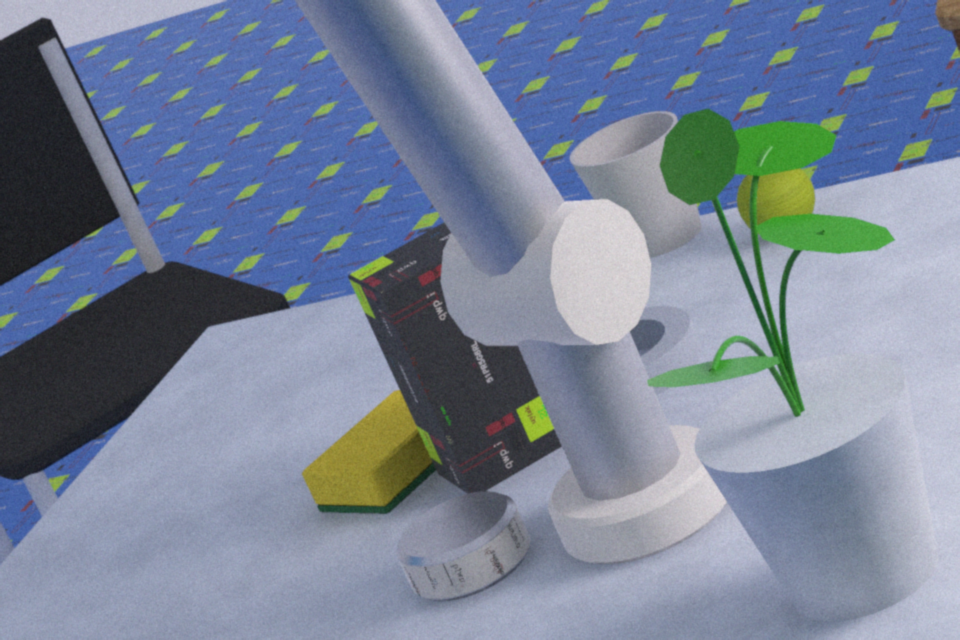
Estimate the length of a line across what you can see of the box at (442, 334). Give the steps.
Actual size ≈ 17.8 cm
Opposite edges: (402, 245), (508, 476)
Apparent size = √((508 - 402)² + (476 - 245)²) = 254 px
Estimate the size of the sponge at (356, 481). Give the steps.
Actual size ≈ 9.3 cm
Opposite edges: (323, 511), (417, 429)
Apparent size = √((417 - 323)² + (511 - 429)²) = 125 px
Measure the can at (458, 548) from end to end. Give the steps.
Actual size ≈ 8.4 cm
Opposite edges: (405, 573), (521, 519)
Apparent size = √((521 - 405)² + (573 - 519)²) = 128 px
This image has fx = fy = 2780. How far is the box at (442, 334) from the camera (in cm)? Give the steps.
Distance from the camera = focal length · actual size / apparent size = 2780 · 17.8 / 254 = 194.8 cm
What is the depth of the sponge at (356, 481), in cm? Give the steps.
Distance from the camera = focal length · actual size / apparent size = 2780 · 9.3 / 125 = 206.8 cm
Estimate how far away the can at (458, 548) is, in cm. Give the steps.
Distance from the camera = focal length · actual size / apparent size = 2780 · 8.4 / 128 = 182.4 cm
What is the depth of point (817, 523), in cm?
154.7
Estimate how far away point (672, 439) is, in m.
1.775
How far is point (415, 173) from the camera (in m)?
1.679
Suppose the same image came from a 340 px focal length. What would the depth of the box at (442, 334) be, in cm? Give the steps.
Distance from the camera = focal length · actual size / apparent size = 340 · 17.8 / 254 = 23.8 cm
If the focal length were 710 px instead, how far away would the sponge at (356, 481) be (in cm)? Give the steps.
Distance from the camera = focal length · actual size / apparent size = 710 · 9.3 / 125 = 52.8 cm
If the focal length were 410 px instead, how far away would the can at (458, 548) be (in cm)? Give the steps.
Distance from the camera = focal length · actual size / apparent size = 410 · 8.4 / 128 = 26.9 cm
